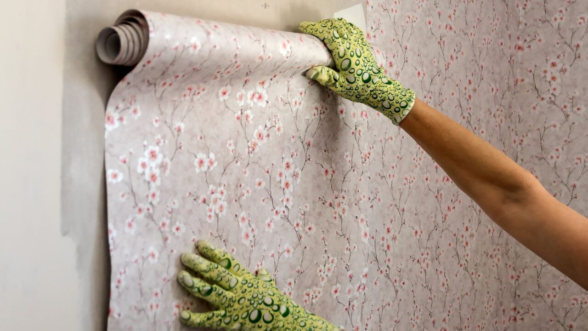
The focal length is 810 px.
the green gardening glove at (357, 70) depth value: 120 centimeters
